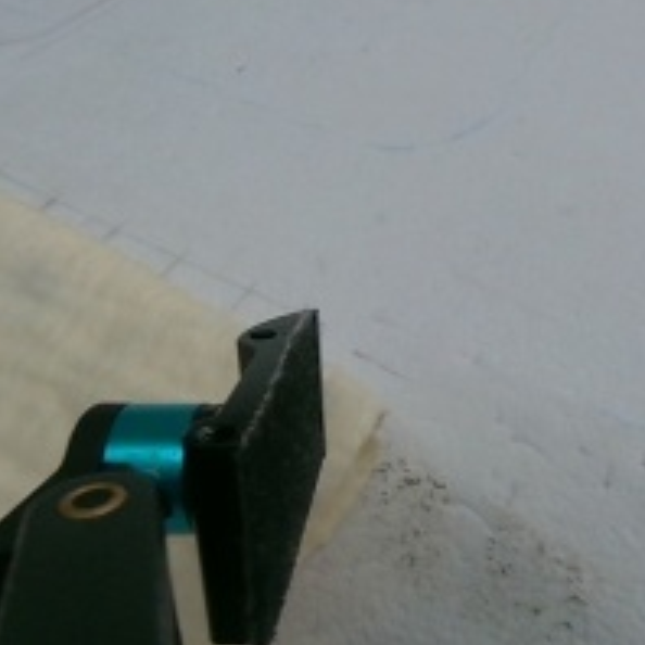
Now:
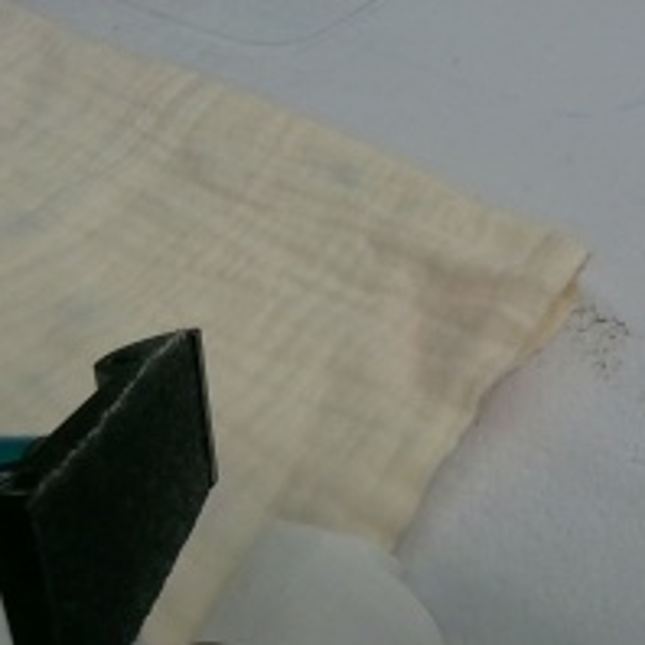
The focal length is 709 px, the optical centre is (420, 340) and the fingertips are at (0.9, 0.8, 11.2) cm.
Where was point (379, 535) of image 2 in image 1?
out of view
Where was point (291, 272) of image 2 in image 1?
out of view
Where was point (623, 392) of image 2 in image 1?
[440, 604]
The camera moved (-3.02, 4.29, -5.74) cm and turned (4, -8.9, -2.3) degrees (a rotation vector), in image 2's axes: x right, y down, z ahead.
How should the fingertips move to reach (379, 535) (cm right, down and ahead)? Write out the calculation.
In image 1: out of view, so can't triangulate
Depth by eye ≈ 15.4 cm
Right of the camera = (x − centre x) × depth / focal length = (379 − 420) × 15.4 / 709 = -0.9 cm
Down from the camera = (y − centre y) × depth / focal length = (535 − 340) × 15.4 / 709 = 4.2 cm
From the fingertips = (right, down, depth) − fingertips = (-0.9, 4.2, 15.4) − (0.9, 0.8, 11.2) = (-1.8, 3.4, 4.2) cm
Is that point where the fingertips would close? no
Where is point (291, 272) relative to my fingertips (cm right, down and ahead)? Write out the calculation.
In image 1: out of view, so can't triangulate
Depth by eye ≈ 20.6 cm
Right of the camera = (x − centre x) × depth / focal length = (291 − 420) × 20.6 / 709 = -3.7 cm
Down from the camera = (y − centre y) × depth / focal length = (272 − 340) × 20.6 / 709 = -2.0 cm
From the fingertips = (right, down, depth) − fingertips = (-3.7, -2.0, 20.6) − (0.9, 0.8, 11.2) = (-4.6, -2.8, 9.4) cm
Is that point where the fingertips would close? no
